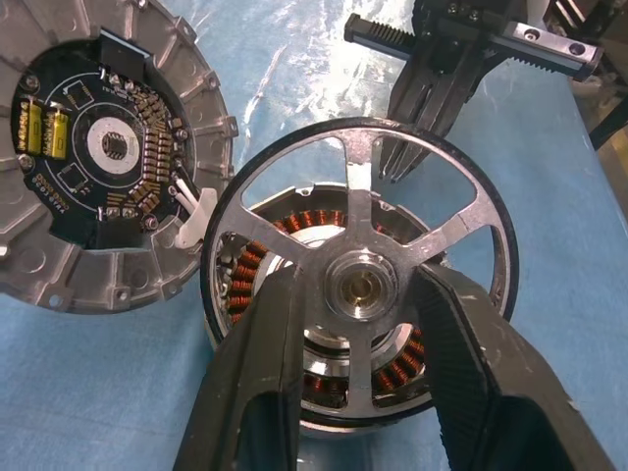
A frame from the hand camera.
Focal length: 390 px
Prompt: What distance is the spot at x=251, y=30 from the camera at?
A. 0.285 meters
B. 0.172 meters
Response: A. 0.285 meters

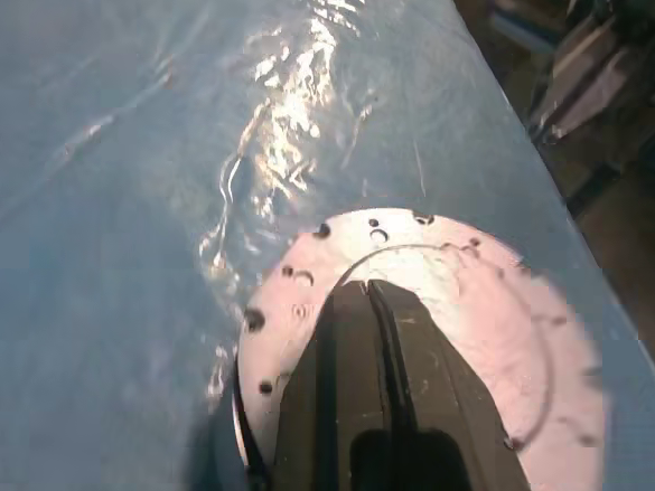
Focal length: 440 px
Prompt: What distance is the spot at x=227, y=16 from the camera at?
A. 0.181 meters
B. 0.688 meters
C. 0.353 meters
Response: C. 0.353 meters

